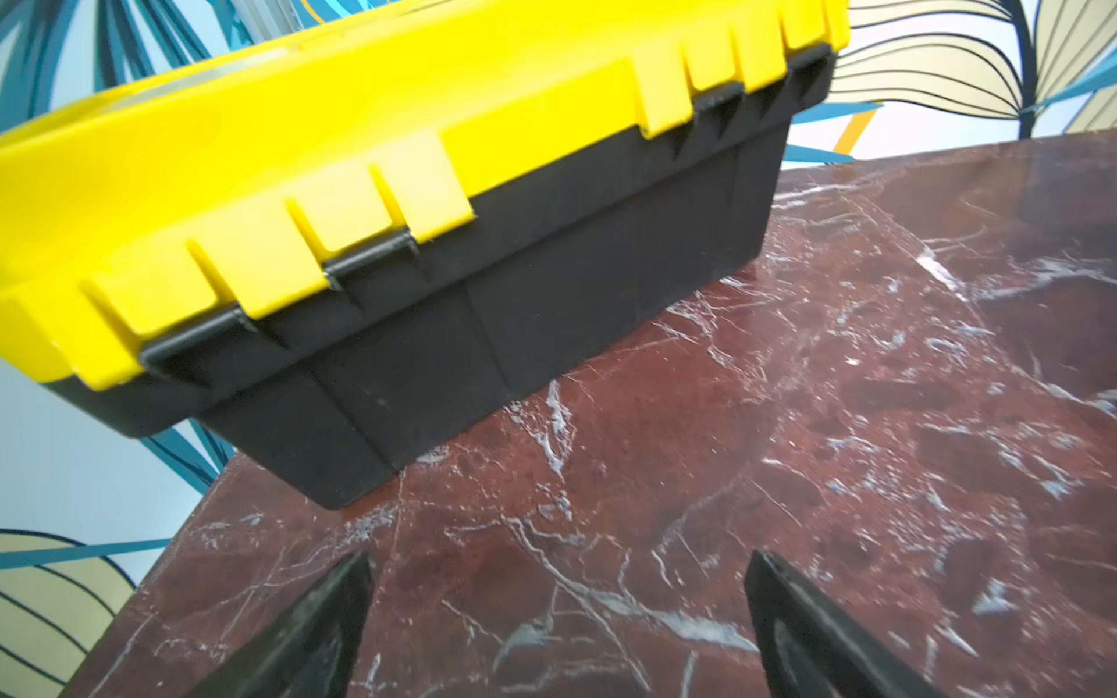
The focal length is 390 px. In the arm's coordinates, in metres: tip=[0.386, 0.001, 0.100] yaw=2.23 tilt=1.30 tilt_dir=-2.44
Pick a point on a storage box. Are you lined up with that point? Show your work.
Storage box: at (327, 236)
Spot straight below the gripper: (589, 660)
Gap right in the image: about -0.066 m
Gap up in the image: about 0.079 m
Image right, in the arm's axes = (cos(yaw), sin(yaw)) = (cos(2.23), sin(2.23)) = (-0.612, 0.790)
Image up, in the arm's axes = (-sin(yaw), cos(yaw)) = (-0.790, -0.612)
Move = gap right * image right + gap up * image up = -0.066 * (-0.612, 0.790) + 0.079 * (-0.790, -0.612) = (-0.022, -0.100) m
Goal = tip + move = (0.386, 0.001) + (-0.022, -0.100) = (0.364, -0.099) m
Distance to move = sqrt((-0.022)^2 + (-0.100)^2) = 0.102 m
Lined up (within 0.02 m)? 0.102 >= 0.02, so no
